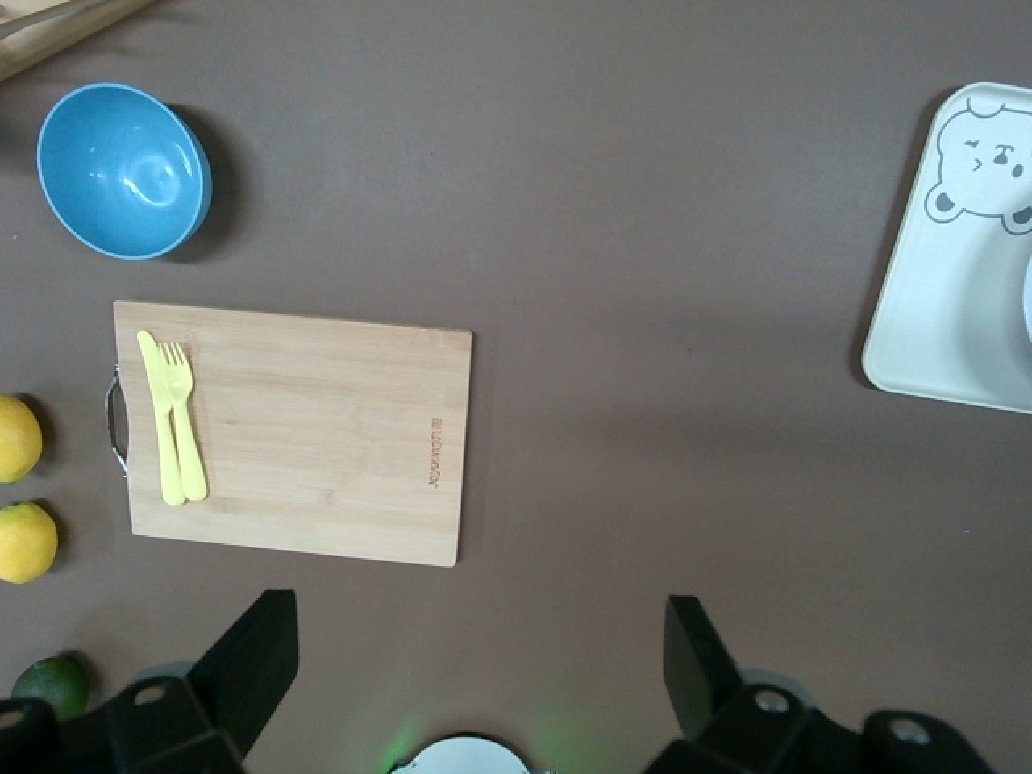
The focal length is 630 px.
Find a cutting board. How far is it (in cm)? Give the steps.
Position in the image: (331, 420)
Endpoints: (128, 419), (462, 449)
Size in the image = √((462 − 128)² + (449 − 419)²) = 335 px
Real size ≈ 32.3 cm
Depth = focal length × real size / size in the image = 630 × 32.3 / 335 = 60.7 cm
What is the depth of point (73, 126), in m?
0.505
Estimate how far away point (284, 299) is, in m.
0.577
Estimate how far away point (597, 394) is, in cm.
59.5
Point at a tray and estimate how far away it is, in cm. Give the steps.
Position in the image: (947, 339)
Endpoints: (947, 99), (947, 400)
Size in the image = 400 − 99 = 301 px
Real size ≈ 26.5 cm
Depth = focal length × real size / size in the image = 630 × 26.5 / 301 = 55.5 cm
